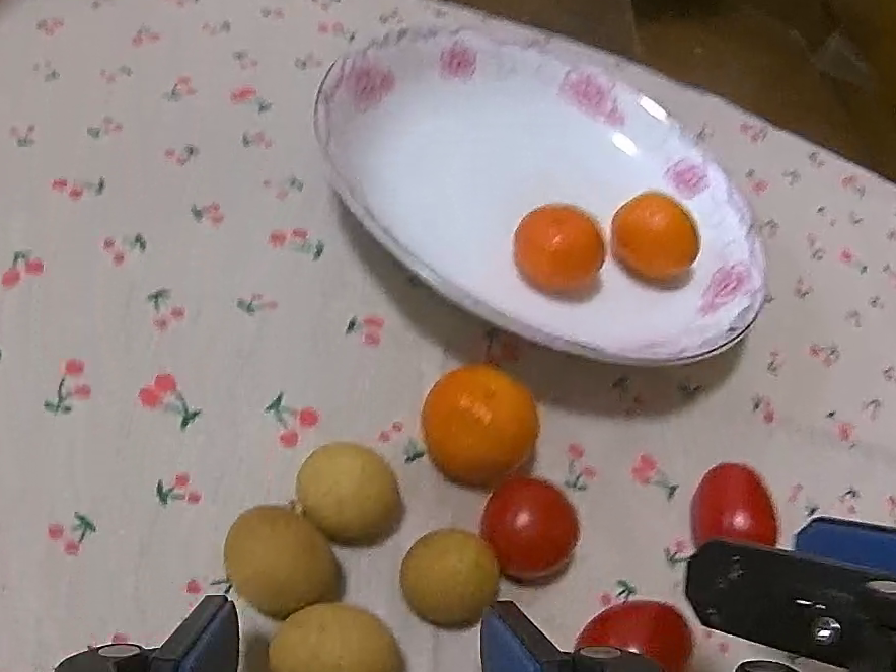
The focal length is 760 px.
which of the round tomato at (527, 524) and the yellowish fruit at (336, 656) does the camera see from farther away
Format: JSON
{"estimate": "round tomato"}
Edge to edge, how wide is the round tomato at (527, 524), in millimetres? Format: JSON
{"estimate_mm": 25}
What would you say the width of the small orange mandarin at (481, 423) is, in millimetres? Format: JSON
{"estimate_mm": 33}
